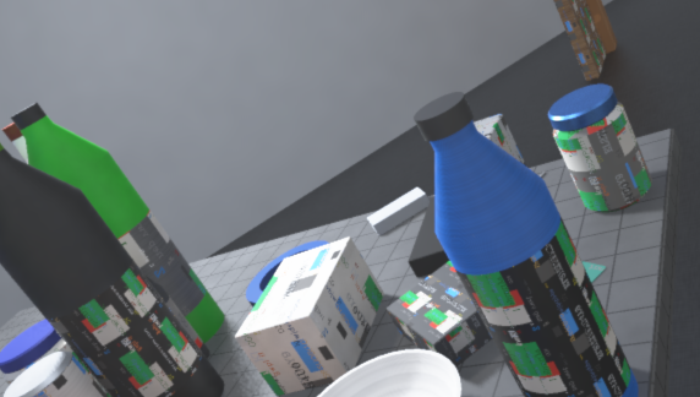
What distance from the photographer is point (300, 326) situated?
1.983 ft

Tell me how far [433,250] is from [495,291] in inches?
11.86

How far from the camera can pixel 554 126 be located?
618 millimetres

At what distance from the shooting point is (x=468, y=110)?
14.91 inches

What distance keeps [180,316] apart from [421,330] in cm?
31.8

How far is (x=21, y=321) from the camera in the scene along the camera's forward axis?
1306 millimetres

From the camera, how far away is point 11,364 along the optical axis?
2.469 ft

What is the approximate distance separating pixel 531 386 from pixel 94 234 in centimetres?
40.1

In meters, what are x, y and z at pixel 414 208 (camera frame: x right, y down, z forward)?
(0.076, 0.012, 0.844)

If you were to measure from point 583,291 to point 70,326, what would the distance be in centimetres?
44.6

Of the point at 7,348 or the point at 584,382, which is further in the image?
the point at 7,348

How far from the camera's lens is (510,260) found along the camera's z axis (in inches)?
15.03

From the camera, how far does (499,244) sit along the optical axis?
379 millimetres

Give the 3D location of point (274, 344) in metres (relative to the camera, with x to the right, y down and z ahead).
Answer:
(-0.064, 0.125, 0.624)

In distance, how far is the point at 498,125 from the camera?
225.4cm
